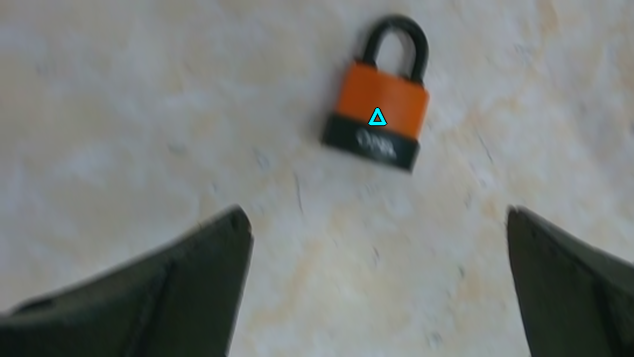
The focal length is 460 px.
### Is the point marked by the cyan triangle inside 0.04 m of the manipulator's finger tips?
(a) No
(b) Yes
a

